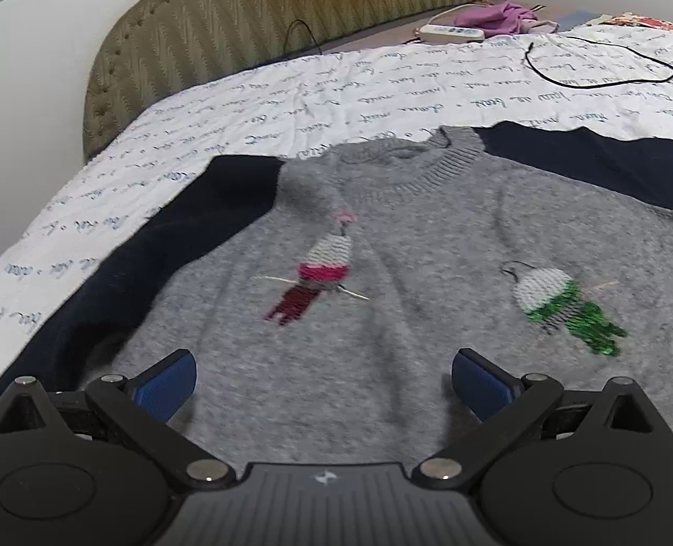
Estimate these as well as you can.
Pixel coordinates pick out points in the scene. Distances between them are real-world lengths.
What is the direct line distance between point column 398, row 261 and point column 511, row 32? About 93.0 centimeters
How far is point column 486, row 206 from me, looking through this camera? About 24.9 centimeters
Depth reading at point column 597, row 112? About 33.1 centimeters
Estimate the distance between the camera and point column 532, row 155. About 28.4 centimeters
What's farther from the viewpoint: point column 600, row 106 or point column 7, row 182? Point column 7, row 182
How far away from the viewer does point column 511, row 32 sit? About 80.5 centimeters
